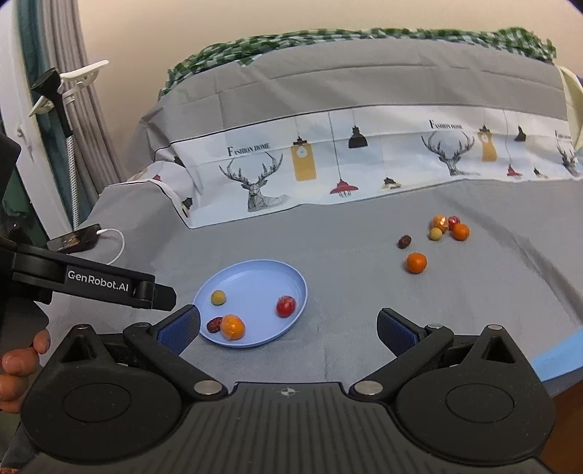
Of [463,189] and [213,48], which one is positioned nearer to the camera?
[463,189]

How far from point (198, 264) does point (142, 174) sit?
1.305ft

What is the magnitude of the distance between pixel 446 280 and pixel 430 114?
1.757 feet

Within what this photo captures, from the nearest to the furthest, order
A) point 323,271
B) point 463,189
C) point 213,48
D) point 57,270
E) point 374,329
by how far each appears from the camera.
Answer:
point 57,270, point 374,329, point 323,271, point 463,189, point 213,48

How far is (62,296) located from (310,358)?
1.336 ft

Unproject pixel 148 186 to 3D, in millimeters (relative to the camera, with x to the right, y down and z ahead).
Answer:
(-362, -150, 623)

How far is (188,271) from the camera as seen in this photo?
562mm

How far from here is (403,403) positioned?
0.049 metres

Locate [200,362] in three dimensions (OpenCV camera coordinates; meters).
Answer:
(-0.134, 0.177, 0.368)

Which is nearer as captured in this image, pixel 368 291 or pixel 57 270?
pixel 57 270

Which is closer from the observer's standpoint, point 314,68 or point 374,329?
point 374,329

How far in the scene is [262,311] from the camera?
1.427ft

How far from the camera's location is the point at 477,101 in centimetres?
61.8

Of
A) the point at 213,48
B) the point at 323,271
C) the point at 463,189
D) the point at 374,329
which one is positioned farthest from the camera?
the point at 213,48

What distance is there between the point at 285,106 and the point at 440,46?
55.2 centimetres

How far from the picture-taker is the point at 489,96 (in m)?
0.602

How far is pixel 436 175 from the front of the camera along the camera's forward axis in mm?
698

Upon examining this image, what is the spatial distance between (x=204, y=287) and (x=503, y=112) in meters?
1.002

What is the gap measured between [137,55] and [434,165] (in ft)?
3.803

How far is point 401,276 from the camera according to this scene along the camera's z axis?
44.6cm

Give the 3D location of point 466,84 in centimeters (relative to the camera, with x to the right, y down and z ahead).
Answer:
(55.0, -49.7, 60.7)

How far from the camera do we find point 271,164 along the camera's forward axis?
78.2cm

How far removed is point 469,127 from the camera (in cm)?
65.9
